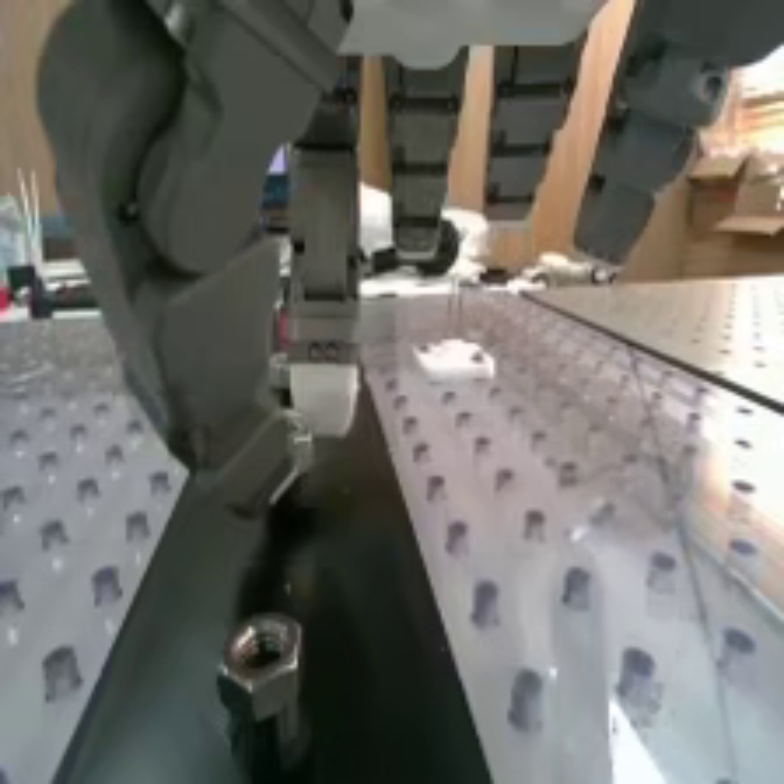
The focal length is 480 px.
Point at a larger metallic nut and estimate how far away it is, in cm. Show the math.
Location: (260, 666)
Edges: (222, 668), (299, 668)
Span in pixels = 299 - 222 = 77 px
Real span ≈ 1.2 cm
Distance = focal length * real span / span in pixels = 480 * 1.2 / 77 = 7.5 cm
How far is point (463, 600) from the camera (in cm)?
12.0
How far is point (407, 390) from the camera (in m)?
0.25
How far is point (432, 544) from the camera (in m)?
0.14
